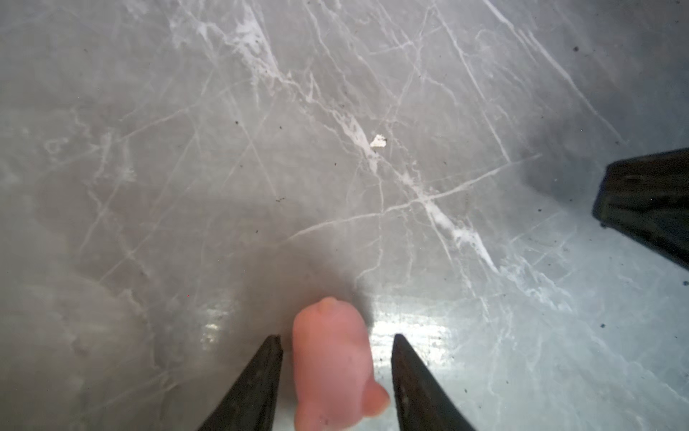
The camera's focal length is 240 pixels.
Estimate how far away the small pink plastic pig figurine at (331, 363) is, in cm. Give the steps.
Physical span ≈ 2.9 cm
Opposite edges: (294, 364), (372, 362)
Span in the image = √((372 - 294)² + (364 - 362)²) = 78 px
Distance from the camera = focal length · physical span / span in the image = 240 · 2.9 / 78 = 8.9 cm
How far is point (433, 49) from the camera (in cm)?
11.8
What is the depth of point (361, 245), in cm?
11.1
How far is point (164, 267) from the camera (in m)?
0.10
